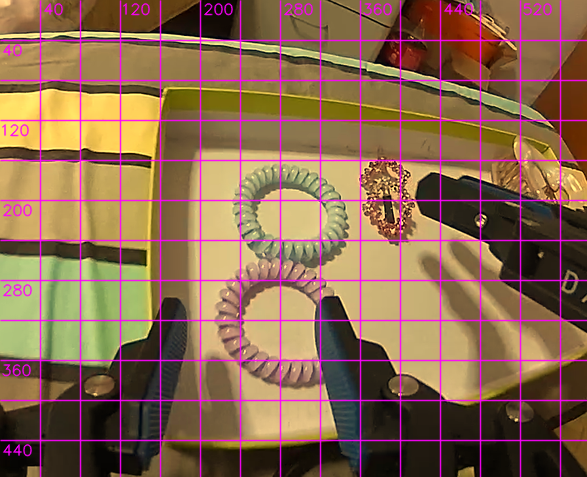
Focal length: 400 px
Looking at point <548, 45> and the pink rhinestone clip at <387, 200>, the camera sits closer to the pink rhinestone clip at <387, 200>.
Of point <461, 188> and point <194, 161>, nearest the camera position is point <461, 188>.
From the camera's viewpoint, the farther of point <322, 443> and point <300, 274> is point <300, 274>.
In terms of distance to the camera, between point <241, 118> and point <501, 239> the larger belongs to point <241, 118>.
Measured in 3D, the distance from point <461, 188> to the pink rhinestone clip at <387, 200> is 6.9 centimeters.
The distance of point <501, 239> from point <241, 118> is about 13.3 centimeters.
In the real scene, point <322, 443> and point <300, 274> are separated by 7.1 centimeters, point to point.
